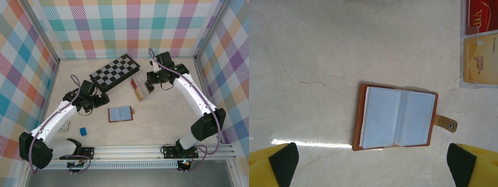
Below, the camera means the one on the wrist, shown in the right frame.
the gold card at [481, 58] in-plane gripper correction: 20 cm right, 1 cm up
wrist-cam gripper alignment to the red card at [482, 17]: 20 cm right, 8 cm up
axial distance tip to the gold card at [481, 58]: 21 cm
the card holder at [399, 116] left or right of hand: right
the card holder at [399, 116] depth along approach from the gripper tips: 14 cm
